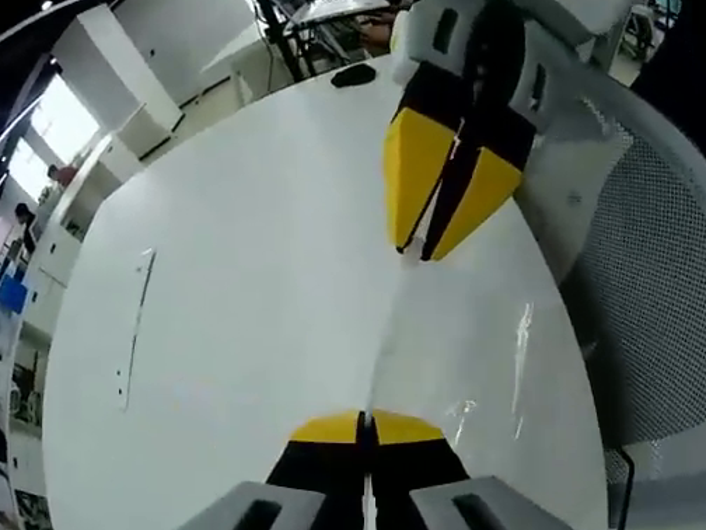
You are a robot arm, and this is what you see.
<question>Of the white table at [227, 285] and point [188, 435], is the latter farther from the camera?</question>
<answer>No</answer>
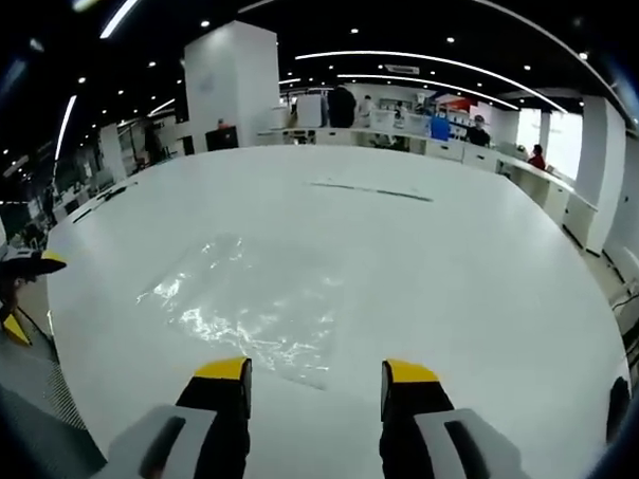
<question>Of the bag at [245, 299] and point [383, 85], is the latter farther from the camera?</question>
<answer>Yes</answer>
